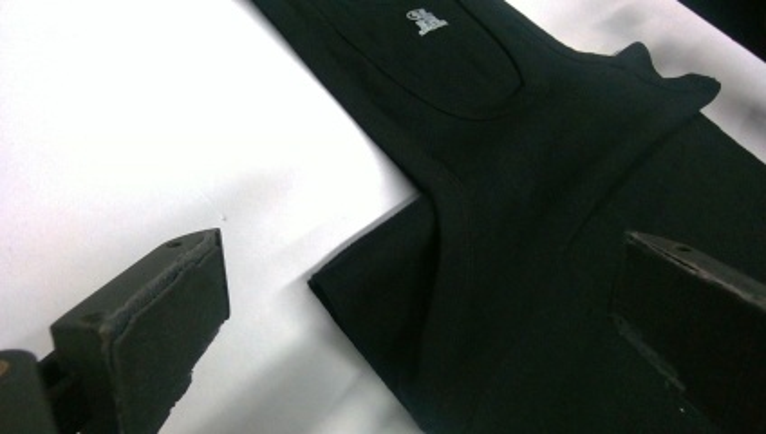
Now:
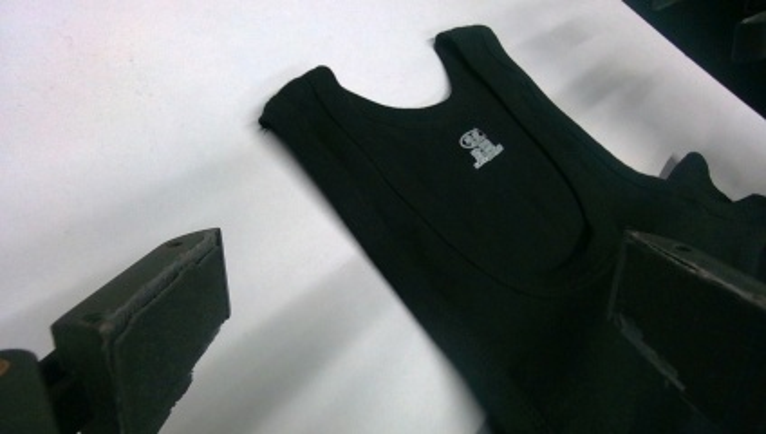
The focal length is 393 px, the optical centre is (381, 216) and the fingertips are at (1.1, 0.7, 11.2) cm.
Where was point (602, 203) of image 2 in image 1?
[537, 68]
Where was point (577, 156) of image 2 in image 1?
[517, 34]
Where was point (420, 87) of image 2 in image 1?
out of view
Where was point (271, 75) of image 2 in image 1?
out of view
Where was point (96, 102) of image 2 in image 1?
out of view
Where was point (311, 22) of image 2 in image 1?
out of view
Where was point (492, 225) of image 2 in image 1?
[431, 72]
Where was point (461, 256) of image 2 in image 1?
[401, 88]
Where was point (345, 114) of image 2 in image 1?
out of view
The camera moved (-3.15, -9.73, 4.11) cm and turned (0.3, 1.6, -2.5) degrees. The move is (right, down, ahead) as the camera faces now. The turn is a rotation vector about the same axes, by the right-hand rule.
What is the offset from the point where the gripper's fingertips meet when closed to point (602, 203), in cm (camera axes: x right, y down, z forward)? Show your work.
Match in image 1: (537, 68)
Lens distortion: small
Without the rotation = (537, 68) rotated by (-0.3, -1.6, 2.5) degrees = (530, 79)
Disparity in y = 79 − 203 = -124 px
Pixels from centre = 79 − 216 = -137 px
Depth = (focal length × move down − pixels from centre × move ahead) ÷ disparity = (393 × (-9.73) − (-137) × 4.11) ÷ (-124) = (-3823.89 − (-563.07)) ÷ (-124) = -3260.82 ÷ (-124) = 26.3 cm
Right of the camera ≈ 15.0 cm
Down from the camera ≈ -0.9 cm
From the fingertips = (right, down, depth) − fingertips = (15.0, -0.9, 26.3) − (1.1, 0.7, 11.2) = (13.9, -1.6, 15.1) cm
Would the fingertips close on that exact spot? no
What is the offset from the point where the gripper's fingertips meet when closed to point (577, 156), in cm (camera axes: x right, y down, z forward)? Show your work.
Match in image 1: (517, 34)
Lens distortion: small
Without the rotation = (517, 34) rotated by (-0.3, -1.6, 2.5) degrees = (512, 44)
Disparity in y = 44 − 156 = -112 px
Pixels from centre = 44 − 216 = -172 px
Depth = (focal length × move down − pixels from centre × move ahead) ÷ disparity = (393 × (-9.73) − (-172) × 4.11) ÷ (-112) = (-3823.89 − (-706.92)) ÷ (-112) = -3116.97 ÷ (-112) = 27.8 cm
Right of the camera = (x − centre x) × depth ÷ focal length = (577 − 381) × 27.8 ÷ 393 = 13.9 cm
Down from the camera = (y − centre y) × depth ÷ focal length = (156 − 216) × 27.8 ÷ 393 = -4.2 cm
From the fingertips = (right, down, depth) − fingertips = (13.9, -4.2, 27.8) − (1.1, 0.7, 11.2) = (12.8, -4.9, 16.6) cm
Would the fingertips close on that exact spot? no
